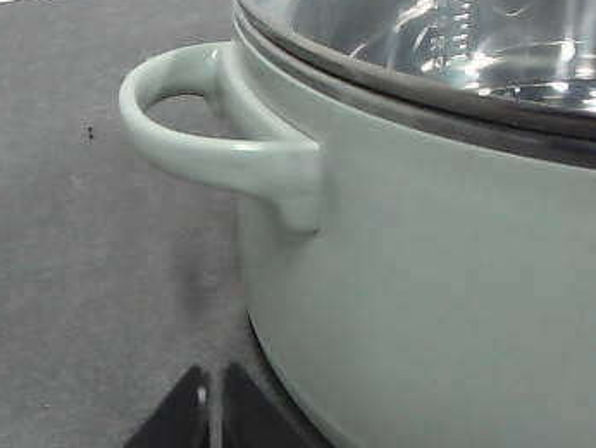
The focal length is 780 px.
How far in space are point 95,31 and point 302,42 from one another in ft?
1.54

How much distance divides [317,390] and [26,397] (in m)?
0.12

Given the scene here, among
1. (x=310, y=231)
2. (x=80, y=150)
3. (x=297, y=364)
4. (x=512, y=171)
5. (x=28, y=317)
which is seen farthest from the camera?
(x=80, y=150)

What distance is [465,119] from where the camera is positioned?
0.15 m

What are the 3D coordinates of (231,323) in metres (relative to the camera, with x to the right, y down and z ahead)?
(-0.027, 0.040, 0.317)

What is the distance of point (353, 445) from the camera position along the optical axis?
0.757 ft

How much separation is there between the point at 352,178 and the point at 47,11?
1.856 feet

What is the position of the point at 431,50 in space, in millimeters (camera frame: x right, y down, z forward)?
(55, -72, 330)

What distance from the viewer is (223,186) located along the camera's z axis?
0.612 feet

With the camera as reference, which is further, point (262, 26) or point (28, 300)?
point (28, 300)

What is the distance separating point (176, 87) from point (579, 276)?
12.7 centimetres

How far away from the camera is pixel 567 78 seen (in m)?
0.35

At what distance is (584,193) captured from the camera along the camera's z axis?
144 millimetres

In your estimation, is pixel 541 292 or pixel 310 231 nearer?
pixel 541 292

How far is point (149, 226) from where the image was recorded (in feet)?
1.24

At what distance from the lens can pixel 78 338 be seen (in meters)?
0.31

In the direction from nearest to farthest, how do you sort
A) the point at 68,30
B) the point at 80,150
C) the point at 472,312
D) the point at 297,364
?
1. the point at 472,312
2. the point at 297,364
3. the point at 80,150
4. the point at 68,30

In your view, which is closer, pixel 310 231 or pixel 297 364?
pixel 310 231

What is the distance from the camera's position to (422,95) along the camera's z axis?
15.6 centimetres

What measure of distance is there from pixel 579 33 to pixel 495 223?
0.730 feet

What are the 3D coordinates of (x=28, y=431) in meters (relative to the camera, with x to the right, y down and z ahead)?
(-0.096, 0.074, 0.275)

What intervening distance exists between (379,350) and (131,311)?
15.7 cm

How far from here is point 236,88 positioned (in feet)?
0.70
